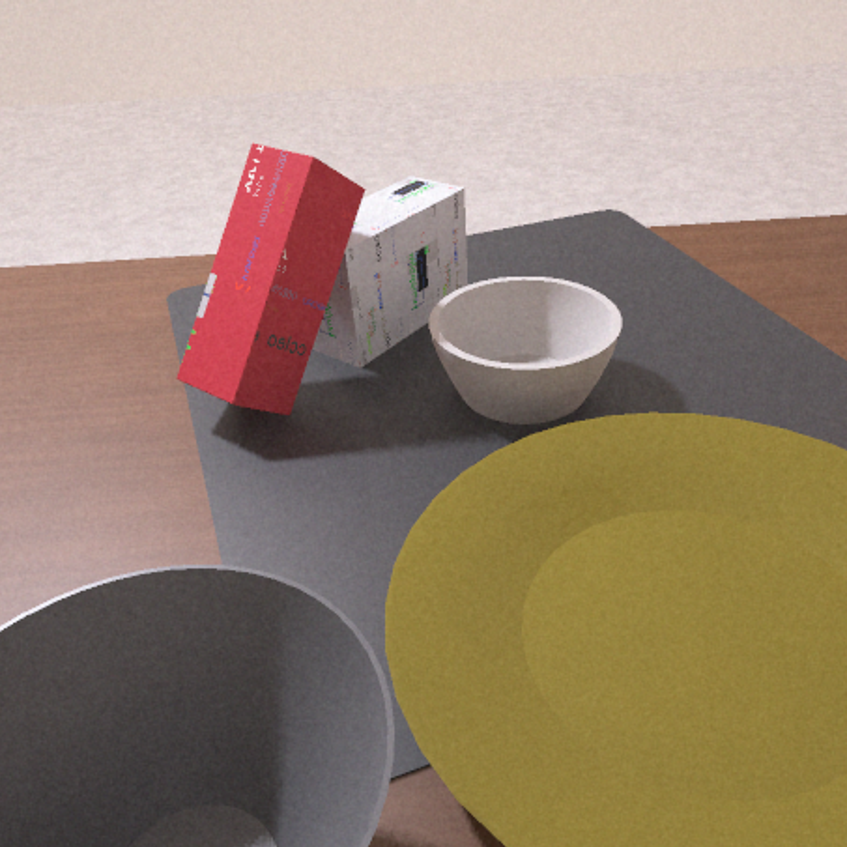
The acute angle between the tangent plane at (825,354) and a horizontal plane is 3 degrees.
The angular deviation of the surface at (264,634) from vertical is 27 degrees.
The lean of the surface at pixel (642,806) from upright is 71 degrees.
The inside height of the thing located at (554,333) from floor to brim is 4.1 centimeters.
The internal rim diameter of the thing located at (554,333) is 9.1 centimeters.
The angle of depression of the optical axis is 35 degrees.
